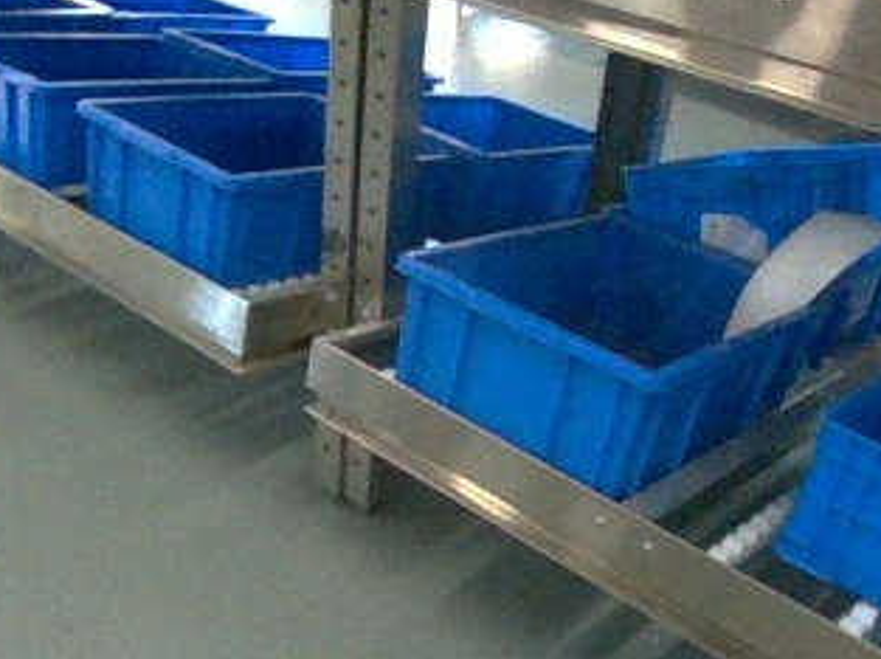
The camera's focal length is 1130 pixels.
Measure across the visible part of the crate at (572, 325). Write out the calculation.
Physical size ~ 44.9 cm
Edge pixels: (432, 250), (752, 421)
Size in the image = sqrt((752 - 432)**2 + (421 - 250)**2) = 363 px
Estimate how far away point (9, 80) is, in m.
1.737
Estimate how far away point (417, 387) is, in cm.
133.1
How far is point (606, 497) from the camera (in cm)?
119.3
